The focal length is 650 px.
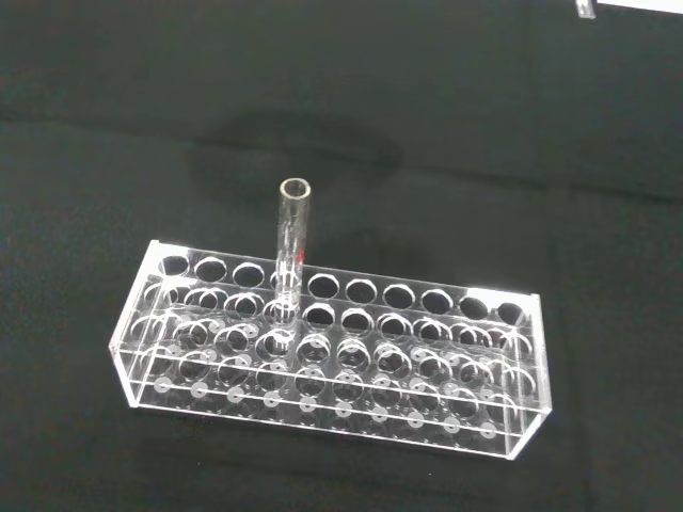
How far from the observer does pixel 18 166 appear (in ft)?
1.77

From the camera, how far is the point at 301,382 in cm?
41.5

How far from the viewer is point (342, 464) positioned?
41.0 cm

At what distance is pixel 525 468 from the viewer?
0.42 m

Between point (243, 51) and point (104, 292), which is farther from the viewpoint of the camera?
point (243, 51)

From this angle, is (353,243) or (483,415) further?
(353,243)

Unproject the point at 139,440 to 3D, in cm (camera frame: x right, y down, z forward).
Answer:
(-12.7, 11.4, 40.7)

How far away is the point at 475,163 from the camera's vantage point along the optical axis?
23.60 inches

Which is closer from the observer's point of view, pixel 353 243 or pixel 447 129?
pixel 353 243

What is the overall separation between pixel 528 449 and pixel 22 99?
516 millimetres

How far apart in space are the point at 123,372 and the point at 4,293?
0.14 meters

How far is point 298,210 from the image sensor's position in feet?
1.15

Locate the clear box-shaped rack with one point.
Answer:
(330, 351)

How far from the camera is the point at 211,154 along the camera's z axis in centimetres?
57.2

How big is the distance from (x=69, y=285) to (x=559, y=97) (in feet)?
1.64

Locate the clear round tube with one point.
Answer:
[291, 257]

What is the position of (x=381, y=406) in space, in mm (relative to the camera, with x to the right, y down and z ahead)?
(23, 96, 416)

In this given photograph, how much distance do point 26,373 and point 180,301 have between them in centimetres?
11.0

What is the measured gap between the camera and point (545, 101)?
668 mm
